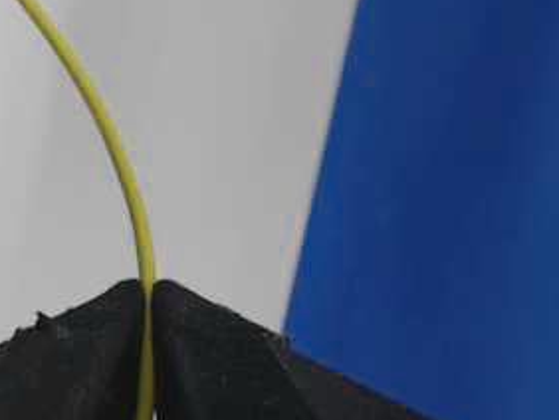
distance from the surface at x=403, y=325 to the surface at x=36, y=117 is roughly 9.8 cm
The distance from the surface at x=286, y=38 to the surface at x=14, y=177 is 7.0 cm.
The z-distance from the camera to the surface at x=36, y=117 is 27.6 cm.
